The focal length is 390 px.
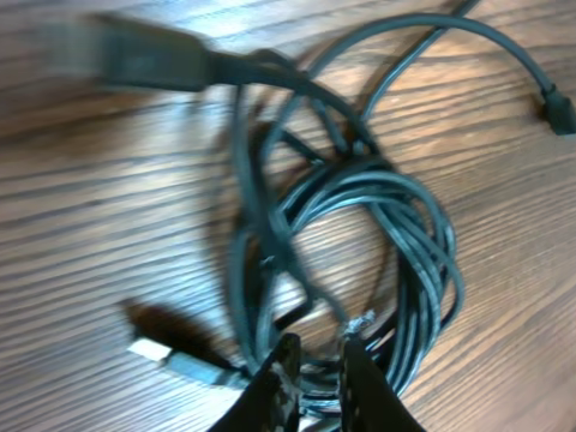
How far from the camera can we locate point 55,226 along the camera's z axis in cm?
12.3

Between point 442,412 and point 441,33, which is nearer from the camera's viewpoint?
point 441,33

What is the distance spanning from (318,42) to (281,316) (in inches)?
4.22

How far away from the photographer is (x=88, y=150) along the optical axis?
0.119m

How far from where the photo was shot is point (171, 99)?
0.399 feet

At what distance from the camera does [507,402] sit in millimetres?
270

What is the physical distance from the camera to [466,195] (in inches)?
7.21

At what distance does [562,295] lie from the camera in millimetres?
251

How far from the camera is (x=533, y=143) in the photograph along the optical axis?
189mm

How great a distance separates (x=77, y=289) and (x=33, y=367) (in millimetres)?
30

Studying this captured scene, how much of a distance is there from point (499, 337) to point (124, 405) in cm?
21.5

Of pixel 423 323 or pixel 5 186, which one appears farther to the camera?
pixel 423 323

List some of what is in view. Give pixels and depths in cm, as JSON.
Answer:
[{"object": "small dark plug", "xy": [562, 115], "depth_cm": 17.8}]

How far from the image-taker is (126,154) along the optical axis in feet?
0.403

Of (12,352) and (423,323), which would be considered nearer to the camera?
(12,352)

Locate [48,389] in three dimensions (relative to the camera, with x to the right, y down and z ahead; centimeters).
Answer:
(-8.0, 5.9, 13.9)

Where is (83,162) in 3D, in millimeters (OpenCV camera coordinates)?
(-59, -16, 120)

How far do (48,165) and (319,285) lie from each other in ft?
0.346
